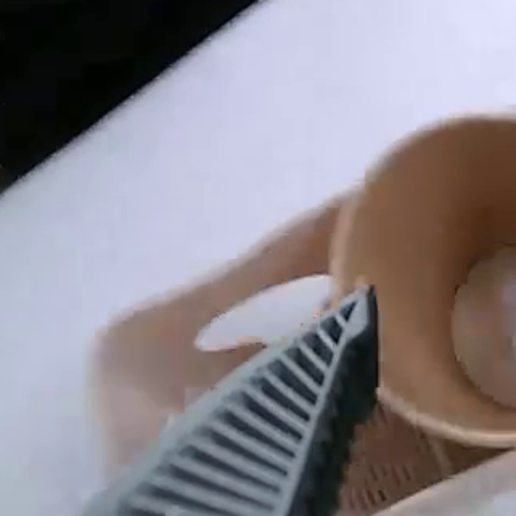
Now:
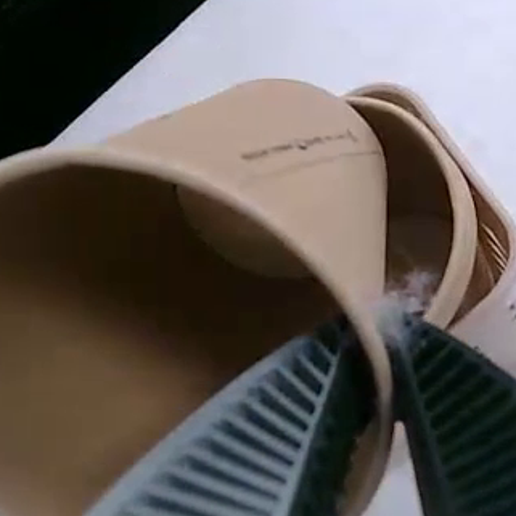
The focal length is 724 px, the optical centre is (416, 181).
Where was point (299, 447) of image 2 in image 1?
on the gripper
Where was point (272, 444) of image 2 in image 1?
on the gripper
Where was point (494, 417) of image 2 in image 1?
on the gripper
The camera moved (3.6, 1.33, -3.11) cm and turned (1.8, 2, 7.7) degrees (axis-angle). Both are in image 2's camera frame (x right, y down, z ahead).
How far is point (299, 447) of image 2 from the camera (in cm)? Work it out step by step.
In image 1: it moves with the camera, so can't triangulate
Estimated depth ≈ 9.7 cm
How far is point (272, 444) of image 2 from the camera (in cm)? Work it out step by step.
In image 1: it moves with the camera, so can't triangulate
Estimated depth ≈ 9.5 cm
